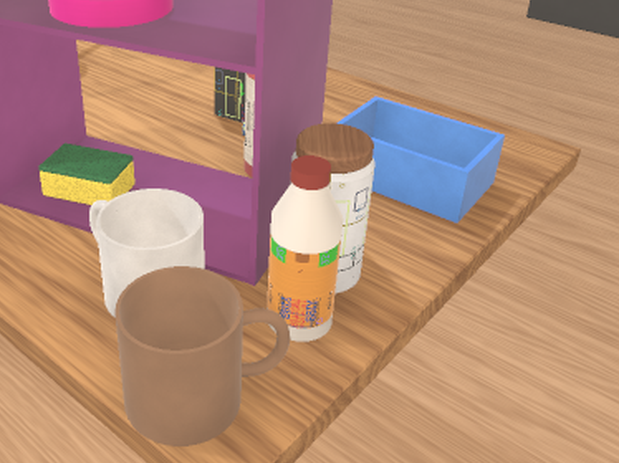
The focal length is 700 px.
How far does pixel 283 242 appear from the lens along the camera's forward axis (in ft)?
1.795

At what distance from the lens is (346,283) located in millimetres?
644

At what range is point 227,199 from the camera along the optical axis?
0.755 m

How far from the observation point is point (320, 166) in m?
0.532

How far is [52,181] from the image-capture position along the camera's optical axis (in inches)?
28.28

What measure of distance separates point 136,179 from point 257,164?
25.0 cm

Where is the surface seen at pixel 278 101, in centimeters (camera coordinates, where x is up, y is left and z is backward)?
(10.9, 2.5, -58.1)

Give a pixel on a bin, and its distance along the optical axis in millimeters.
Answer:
[421, 172], 754 millimeters

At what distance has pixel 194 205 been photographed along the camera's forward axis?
605 millimetres

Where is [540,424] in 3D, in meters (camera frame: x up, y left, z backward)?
(-0.346, -0.414, -1.368)

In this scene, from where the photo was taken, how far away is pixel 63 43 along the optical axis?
29.79 inches

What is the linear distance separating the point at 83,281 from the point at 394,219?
1.076 ft

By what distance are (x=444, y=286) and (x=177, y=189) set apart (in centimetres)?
29.9

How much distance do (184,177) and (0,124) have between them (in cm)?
20.8

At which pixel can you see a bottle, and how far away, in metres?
(305,250), 0.544 metres

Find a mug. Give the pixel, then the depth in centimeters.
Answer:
(189, 379), 46.8 centimeters

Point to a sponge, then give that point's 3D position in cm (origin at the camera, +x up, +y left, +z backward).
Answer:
(86, 174), at (5.9, 23.1, -70.5)

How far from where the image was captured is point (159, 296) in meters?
0.529
